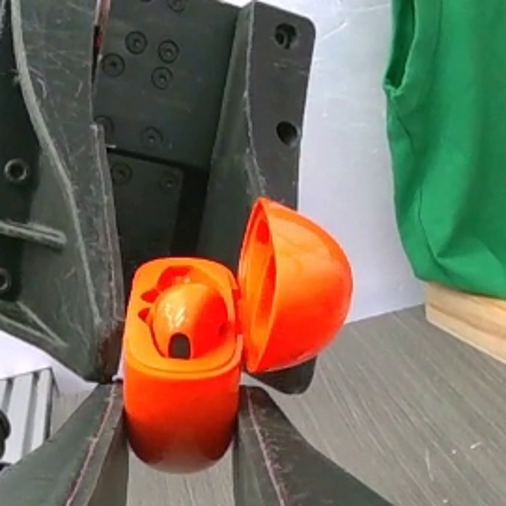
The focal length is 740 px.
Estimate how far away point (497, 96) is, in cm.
60.2
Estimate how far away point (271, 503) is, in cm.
8.4
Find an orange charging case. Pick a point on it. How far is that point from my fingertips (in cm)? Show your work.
Where the fingertips would meet: at (180, 397), depth ≈ 14.9 cm
Orange charging case: at (204, 323), depth ≈ 12.3 cm
Ahead = object depth − fingertip depth = 12.3 − 14.9 = -2.6 cm
Right of the fingertips ≈ 0.4 cm
Down from the fingertips ≈ -1.5 cm
Distance = √(ahead² + right² + down²) = √((-2.6)² + 0.4² + (-1.5)²) = 3.0 cm
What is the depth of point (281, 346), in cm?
12.1
